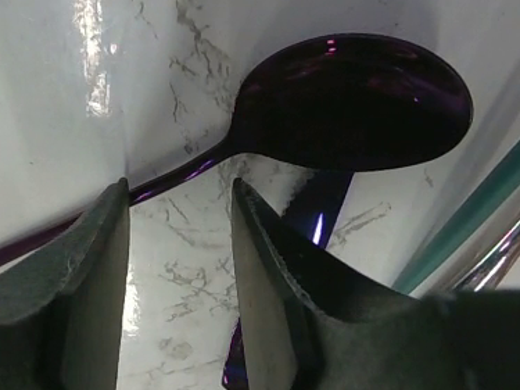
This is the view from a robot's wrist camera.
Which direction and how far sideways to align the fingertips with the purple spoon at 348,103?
3.9 cm right, approximately.
